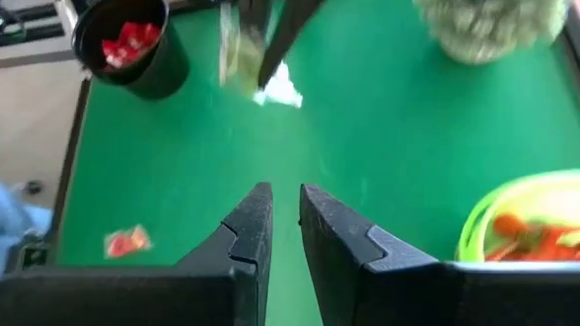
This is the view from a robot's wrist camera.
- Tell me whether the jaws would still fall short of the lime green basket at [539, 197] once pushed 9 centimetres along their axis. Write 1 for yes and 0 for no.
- 1
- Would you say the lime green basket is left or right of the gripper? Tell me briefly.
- Right, as far as I can tell.
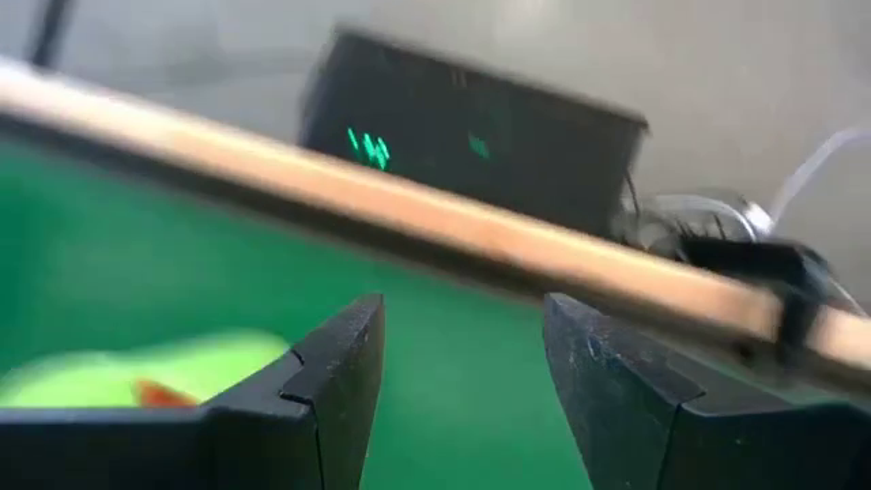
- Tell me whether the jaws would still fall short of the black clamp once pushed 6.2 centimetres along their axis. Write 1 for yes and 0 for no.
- 1
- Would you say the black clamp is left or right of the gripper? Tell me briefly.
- Right, as far as I can tell.
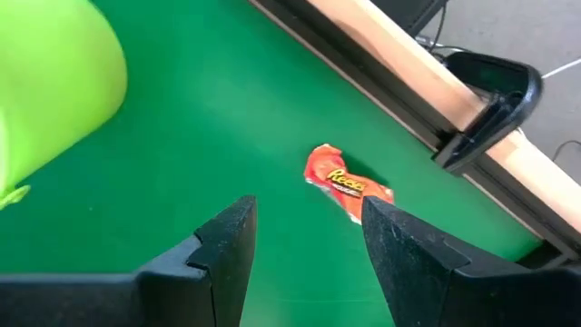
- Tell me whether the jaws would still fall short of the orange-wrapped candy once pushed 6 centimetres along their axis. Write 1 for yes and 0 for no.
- 1
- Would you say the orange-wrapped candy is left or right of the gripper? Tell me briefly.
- Right, as far as I can tell.
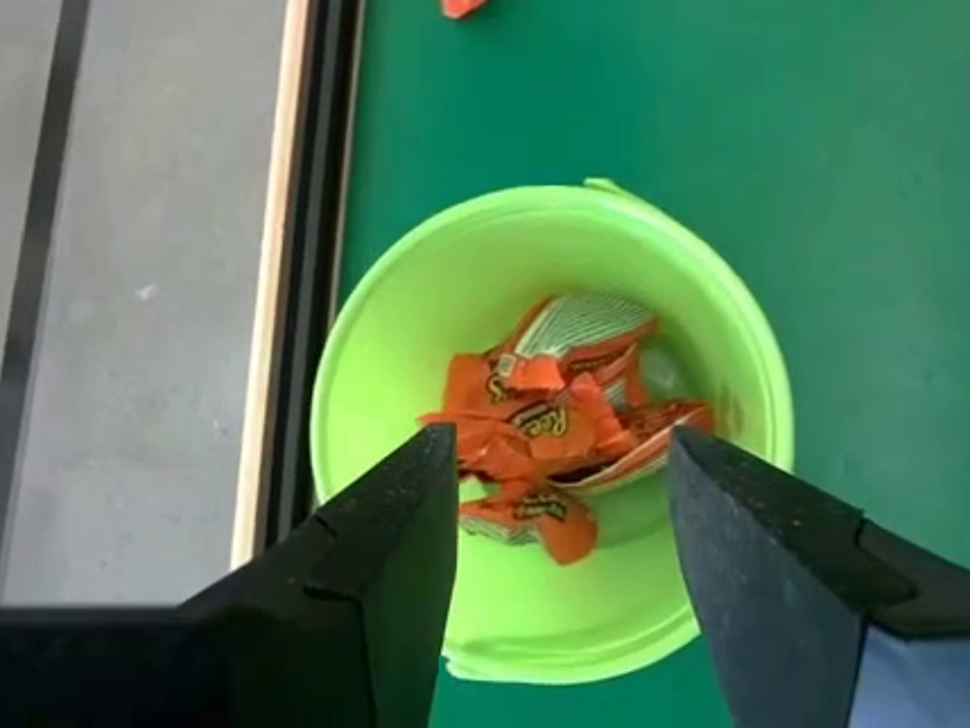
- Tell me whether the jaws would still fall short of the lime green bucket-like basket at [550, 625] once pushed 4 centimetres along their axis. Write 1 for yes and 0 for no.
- 1
